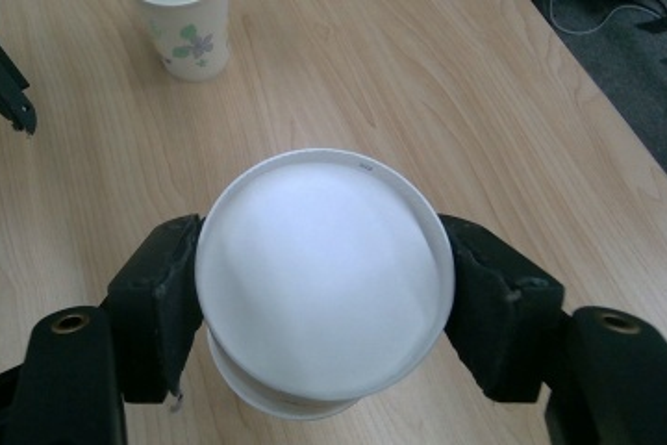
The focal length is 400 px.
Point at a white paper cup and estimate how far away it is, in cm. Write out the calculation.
Location: (325, 277)
Opposite edges: (263, 164), (376, 389)
Span in pixels = √((376 − 263)² + (389 − 164)²) = 252 px
True span ≈ 5.2 cm
Distance from the camera = focal length × true span ÷ span in pixels = 400 × 5.2 ÷ 252 = 8.3 cm
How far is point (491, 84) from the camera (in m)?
0.324
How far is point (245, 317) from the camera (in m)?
0.080
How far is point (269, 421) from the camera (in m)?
0.233
